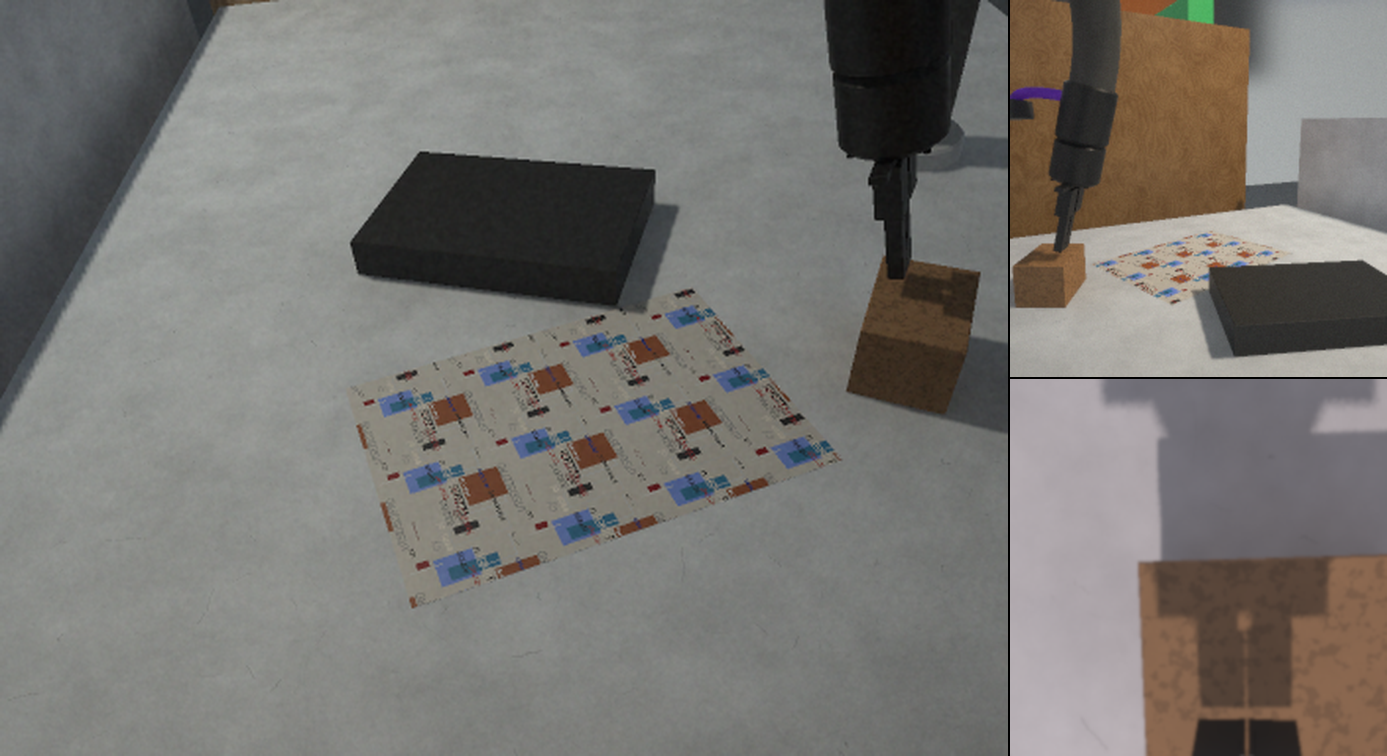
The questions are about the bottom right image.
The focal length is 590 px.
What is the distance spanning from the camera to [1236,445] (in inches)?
9.43

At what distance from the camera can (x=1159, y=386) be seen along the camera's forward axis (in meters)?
0.242

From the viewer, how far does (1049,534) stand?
245mm

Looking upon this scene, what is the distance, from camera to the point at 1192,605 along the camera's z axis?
0.182m

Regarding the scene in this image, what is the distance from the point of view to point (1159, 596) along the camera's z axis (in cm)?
18.3

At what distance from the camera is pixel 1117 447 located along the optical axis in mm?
243

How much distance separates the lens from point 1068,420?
0.802ft
